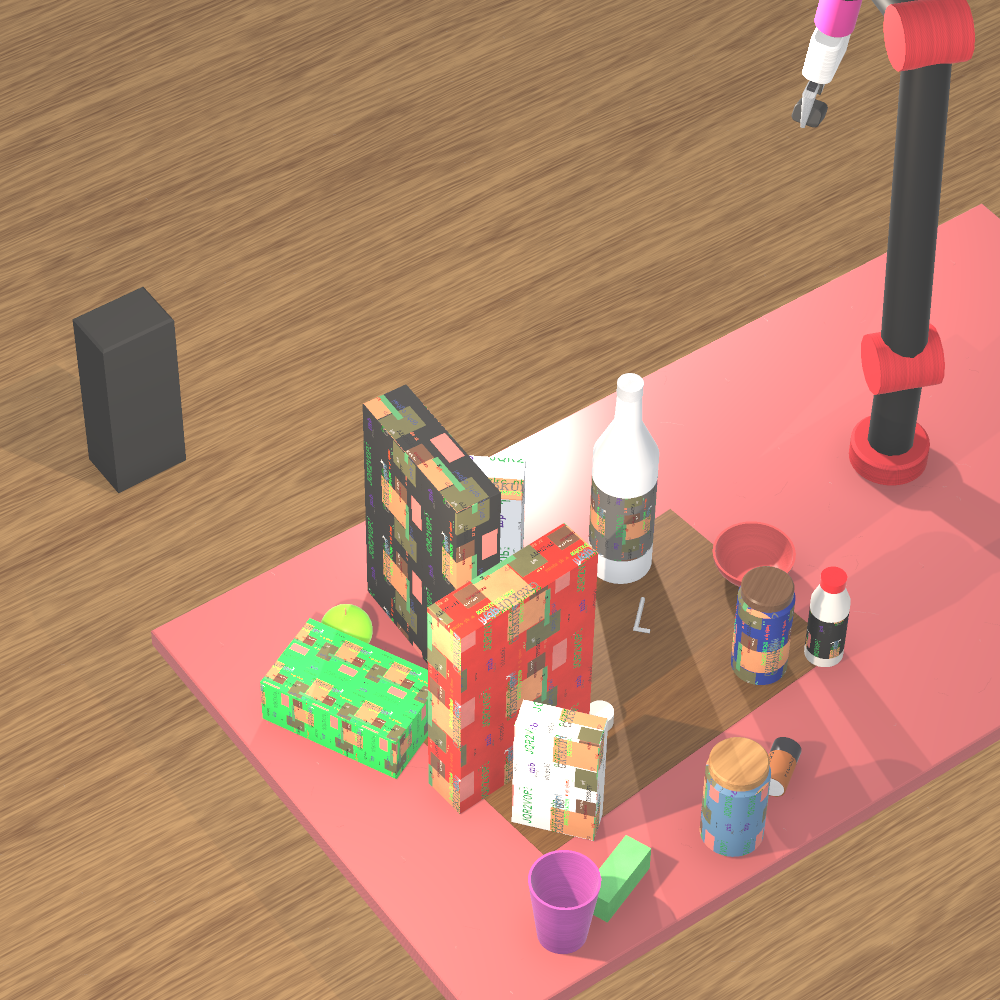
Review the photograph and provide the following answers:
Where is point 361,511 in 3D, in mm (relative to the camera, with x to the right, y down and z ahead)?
(-217, 18, 5077)

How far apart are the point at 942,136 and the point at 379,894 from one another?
3.427ft

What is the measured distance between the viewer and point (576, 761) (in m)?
3.47

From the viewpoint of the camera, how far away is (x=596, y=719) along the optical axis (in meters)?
3.46

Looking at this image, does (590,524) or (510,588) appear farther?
(590,524)

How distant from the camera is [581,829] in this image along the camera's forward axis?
3559mm

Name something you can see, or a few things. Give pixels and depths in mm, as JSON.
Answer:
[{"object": "cup", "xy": [563, 899], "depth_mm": 3487}, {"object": "charger", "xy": [813, 115], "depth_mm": 4009}]

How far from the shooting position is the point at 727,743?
11.466 ft

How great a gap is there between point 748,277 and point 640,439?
181.9 cm

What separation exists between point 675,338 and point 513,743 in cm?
186.8

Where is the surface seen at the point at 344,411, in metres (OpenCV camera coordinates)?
(-0.251, -0.143, 5.222)

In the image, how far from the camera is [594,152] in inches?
222.36

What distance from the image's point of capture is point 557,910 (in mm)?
3391

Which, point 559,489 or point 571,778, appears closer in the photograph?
point 571,778

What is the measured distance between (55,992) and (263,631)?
0.94 meters

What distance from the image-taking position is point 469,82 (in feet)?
18.93

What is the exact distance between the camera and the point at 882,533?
12.729 ft

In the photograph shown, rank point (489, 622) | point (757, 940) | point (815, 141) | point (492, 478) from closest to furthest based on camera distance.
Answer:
point (489, 622) → point (492, 478) → point (757, 940) → point (815, 141)
